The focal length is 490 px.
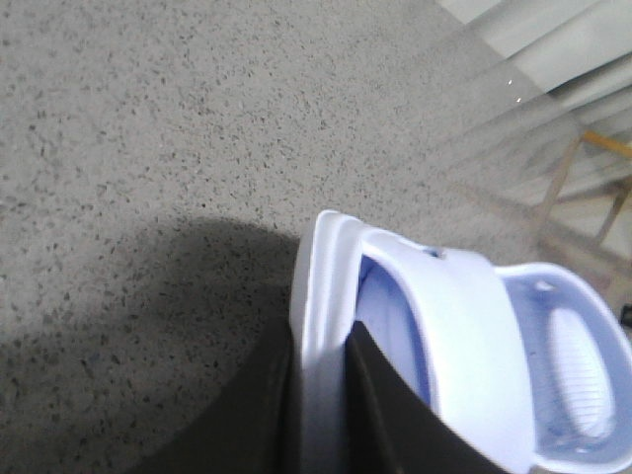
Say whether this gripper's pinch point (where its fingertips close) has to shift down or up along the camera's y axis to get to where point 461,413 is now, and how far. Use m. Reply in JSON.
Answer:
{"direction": "down", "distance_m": 0.020}

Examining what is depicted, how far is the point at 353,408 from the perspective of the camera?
89 mm

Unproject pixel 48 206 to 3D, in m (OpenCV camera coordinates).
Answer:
(-0.088, -0.004, 0.162)

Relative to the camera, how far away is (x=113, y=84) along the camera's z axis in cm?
19.7

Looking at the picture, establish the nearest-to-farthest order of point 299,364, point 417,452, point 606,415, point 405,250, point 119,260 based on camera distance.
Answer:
point 417,452 < point 299,364 < point 405,250 < point 119,260 < point 606,415

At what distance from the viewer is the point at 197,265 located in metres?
0.196

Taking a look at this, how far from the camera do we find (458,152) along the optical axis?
44.3 centimetres

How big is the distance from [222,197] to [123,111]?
53mm

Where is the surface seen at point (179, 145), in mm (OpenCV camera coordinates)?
(-59, -31, 211)

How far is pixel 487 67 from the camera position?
604mm

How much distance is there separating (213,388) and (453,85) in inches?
16.14

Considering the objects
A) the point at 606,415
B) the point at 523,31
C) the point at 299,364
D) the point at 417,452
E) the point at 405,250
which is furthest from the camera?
the point at 523,31

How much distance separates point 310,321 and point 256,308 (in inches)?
4.30

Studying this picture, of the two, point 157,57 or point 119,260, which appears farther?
point 157,57

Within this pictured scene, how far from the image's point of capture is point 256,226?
0.744ft

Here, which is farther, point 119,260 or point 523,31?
point 523,31

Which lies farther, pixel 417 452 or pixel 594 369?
pixel 594 369

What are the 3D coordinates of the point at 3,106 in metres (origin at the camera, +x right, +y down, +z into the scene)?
(-0.104, -0.037, 0.163)

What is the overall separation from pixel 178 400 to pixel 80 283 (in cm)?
5.2

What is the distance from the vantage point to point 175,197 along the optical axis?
0.200m

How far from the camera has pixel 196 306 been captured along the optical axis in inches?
7.44

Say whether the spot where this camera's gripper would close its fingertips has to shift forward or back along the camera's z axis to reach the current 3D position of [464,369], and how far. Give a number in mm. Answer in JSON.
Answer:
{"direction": "forward", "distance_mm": 23}

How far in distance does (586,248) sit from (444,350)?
60.5 centimetres

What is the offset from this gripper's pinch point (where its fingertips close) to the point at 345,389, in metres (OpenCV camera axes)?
(0.006, 0.001, -0.020)

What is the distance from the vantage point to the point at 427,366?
134mm

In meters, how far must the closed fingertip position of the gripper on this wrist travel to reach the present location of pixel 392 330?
0.049

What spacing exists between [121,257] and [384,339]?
0.096 metres
